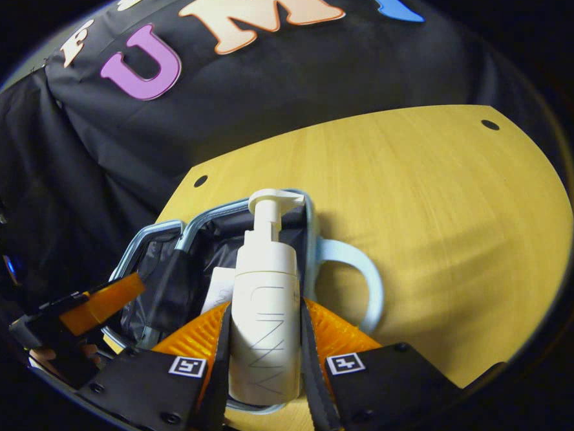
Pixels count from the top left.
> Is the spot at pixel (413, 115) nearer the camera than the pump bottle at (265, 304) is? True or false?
false
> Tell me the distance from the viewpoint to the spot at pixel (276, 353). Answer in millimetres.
92 millimetres
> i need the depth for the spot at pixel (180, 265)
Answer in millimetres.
275 millimetres
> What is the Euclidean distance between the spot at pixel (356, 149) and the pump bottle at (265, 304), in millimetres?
421 millimetres
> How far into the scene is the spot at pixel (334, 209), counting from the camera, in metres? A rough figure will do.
0.34 metres
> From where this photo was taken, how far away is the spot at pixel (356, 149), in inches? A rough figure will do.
17 inches
